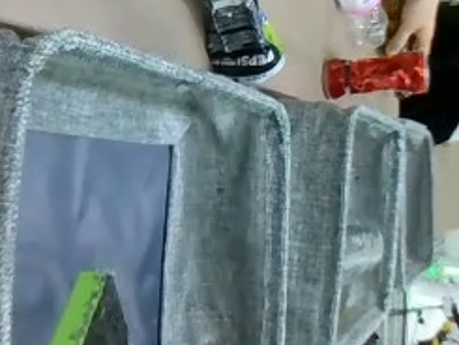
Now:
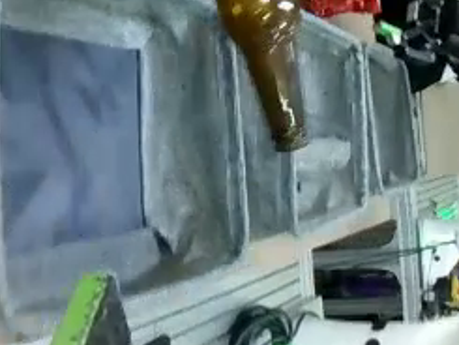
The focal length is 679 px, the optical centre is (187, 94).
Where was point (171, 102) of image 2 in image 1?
[204, 210]
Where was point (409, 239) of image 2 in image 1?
[396, 300]
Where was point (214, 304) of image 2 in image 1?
out of view
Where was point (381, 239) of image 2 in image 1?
hidden
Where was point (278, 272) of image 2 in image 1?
out of view
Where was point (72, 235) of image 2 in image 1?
out of view
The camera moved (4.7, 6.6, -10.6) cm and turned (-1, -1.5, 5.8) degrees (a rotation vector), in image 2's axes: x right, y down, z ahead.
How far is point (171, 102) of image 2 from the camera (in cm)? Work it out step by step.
Match in image 1: (204, 210)
Lens distortion: small
Corrected for the turn = (204, 210) rotated by (1, 1.5, -5.8) degrees = (233, 195)
Disparity in y = 195 − 102 = 93 px
Pixels from centre = 195 − 94 = 101 px
Depth = (focal length × move down − pixels from centre × move ahead) ÷ disparity = (679 × 6.6 − 101 × (-10.6)) ÷ 93 = (4481.4 − (-1070.6)) ÷ 93 = 5552 ÷ 93 = 59.7 cm
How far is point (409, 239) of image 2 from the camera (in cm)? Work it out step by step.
Match in image 1: (396, 300)
Lens distortion: too large to triangulate
Depth ≈ 202.5 cm
